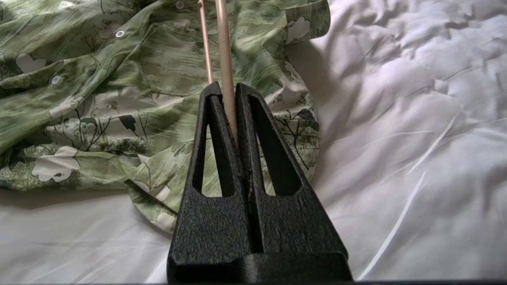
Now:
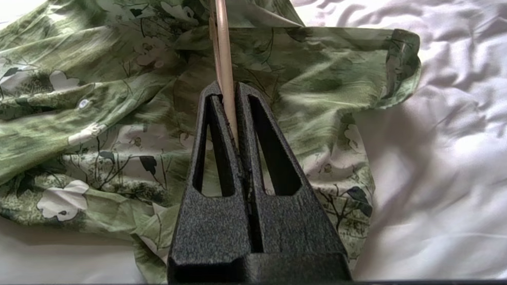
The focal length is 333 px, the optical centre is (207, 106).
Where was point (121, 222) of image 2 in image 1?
[112, 174]
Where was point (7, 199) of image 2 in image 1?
[2, 173]
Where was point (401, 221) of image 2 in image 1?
[346, 135]
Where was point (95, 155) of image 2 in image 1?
[77, 122]
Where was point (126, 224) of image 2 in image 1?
[118, 175]
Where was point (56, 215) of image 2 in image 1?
[52, 178]
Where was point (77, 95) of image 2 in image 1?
[48, 73]
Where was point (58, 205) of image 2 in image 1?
[52, 169]
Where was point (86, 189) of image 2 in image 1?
[75, 151]
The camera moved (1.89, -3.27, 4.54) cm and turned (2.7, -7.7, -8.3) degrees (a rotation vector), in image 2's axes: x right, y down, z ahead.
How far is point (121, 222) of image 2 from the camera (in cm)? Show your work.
Same point in image 1: (112, 174)
Lens distortion: small
With the camera's turn undone = (112, 174) rotated by (-2.7, 7.7, 8.3) degrees = (148, 177)
Shift in y = 177 - 222 = -45 px
Pixels from centre = 177 - 106 = 71 px
Depth = (focal length * move down - pixels from centre * move ahead) / shift = (333 * (-3.27) - 71 * 4.54) / (-45) = (-1088.91 - 322.34) / (-45) = -1411.25 / (-45) = 31.4 cm
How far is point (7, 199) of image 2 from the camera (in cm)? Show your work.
Same point in image 1: (2, 173)
Lens distortion: small
With the camera's turn undone = (2, 173) rotated by (-2.7, 7.7, 8.3) degrees = (50, 159)
Shift in x = 50 - 7 = 43 px
Pixels from centre = 50 - 207 = -157 px
Depth = (focal length * move right - pixels from centre * move ahead) / shift = (333 * 1.89 - (-157) * 4.54) / 43 = (629.37 - (-712.78)) / 43 = 1342.15 / 43 = 31.2 cm
